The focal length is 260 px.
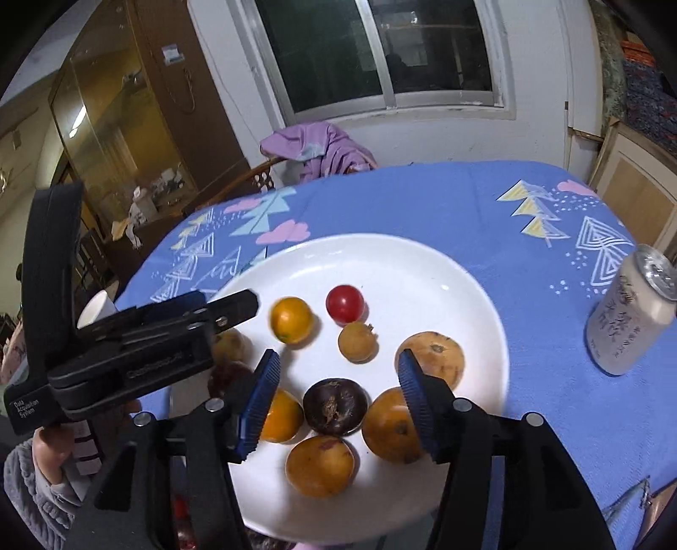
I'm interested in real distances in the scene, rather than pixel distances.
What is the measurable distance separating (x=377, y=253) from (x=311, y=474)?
0.628 feet

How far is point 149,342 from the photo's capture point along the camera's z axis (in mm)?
86

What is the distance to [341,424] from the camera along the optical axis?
0.458 feet

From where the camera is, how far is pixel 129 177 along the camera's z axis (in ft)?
4.04

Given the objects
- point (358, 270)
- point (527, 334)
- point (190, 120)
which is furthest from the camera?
point (190, 120)

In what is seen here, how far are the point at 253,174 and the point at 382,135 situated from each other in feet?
1.99

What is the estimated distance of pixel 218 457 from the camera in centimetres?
5.2

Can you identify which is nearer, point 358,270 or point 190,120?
point 358,270

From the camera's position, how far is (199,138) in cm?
92.2

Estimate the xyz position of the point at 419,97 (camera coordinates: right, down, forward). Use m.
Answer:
(0.367, -0.891, 0.934)

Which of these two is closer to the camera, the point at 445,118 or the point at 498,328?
the point at 498,328

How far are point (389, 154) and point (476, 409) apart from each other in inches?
49.06

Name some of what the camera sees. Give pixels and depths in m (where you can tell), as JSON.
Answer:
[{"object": "red tomato", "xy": [345, 303], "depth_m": 0.200}, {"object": "dark purple fruit", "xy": [335, 406], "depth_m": 0.146}, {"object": "orange fruit", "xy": [292, 320], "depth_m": 0.191}, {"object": "white can", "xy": [631, 311]}, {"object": "white plate", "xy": [466, 279], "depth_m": 0.181}]

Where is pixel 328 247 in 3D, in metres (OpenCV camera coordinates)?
(-0.012, -0.041, 0.259)

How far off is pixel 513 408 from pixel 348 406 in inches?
4.54

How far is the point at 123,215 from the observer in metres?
1.27

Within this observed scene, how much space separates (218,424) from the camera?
6.8 cm

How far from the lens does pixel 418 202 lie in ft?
1.06
